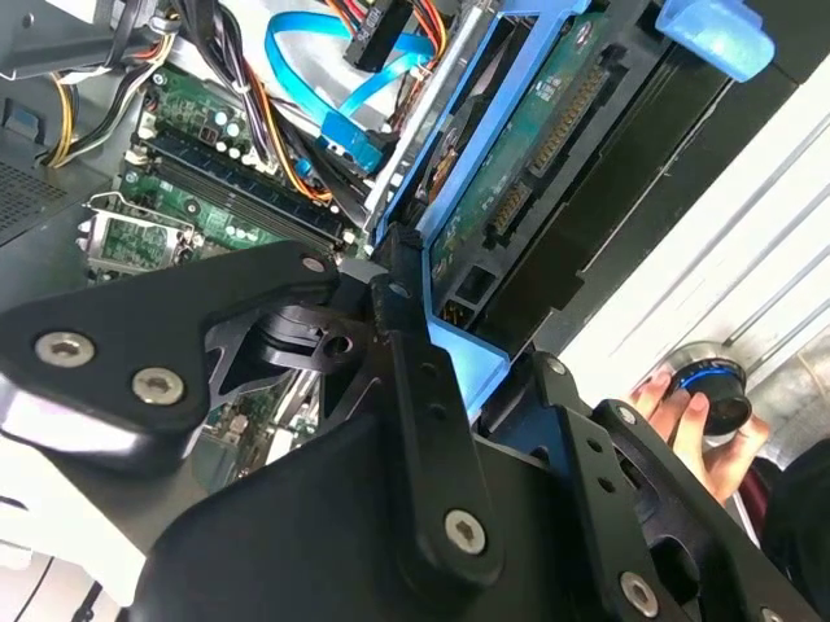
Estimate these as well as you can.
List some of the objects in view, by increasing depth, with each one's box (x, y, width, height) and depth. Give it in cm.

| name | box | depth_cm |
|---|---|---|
| green motherboard | [431, 14, 175, 274] | 12.3 |
| black cable connector | [344, 0, 68, 73] | 15.6 |
| blue flat cable | [265, 12, 168, 160] | 23.4 |
| green motherboard | [145, 67, 116, 99] | 32.8 |
| green motherboard | [89, 170, 195, 109] | 35.7 |

